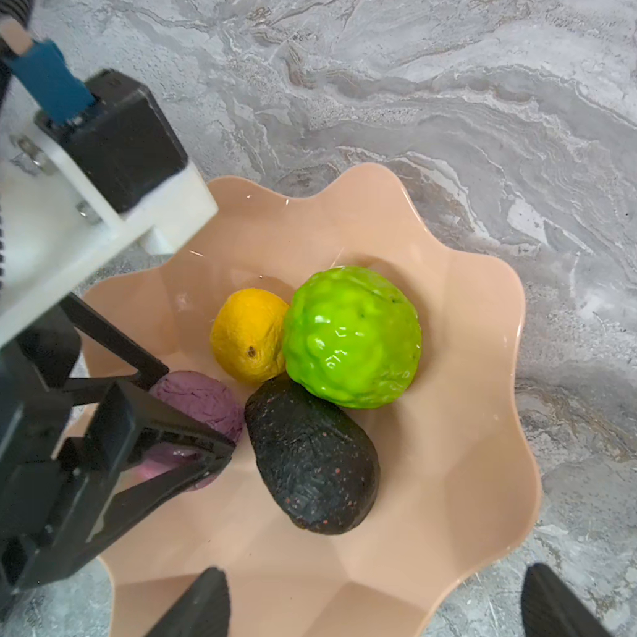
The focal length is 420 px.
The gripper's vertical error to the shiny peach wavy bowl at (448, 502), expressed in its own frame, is 64 millimeters down.
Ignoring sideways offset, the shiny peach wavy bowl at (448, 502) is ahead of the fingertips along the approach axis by 87 millimeters.
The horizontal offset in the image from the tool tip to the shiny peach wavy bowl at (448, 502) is 39 millimeters right.
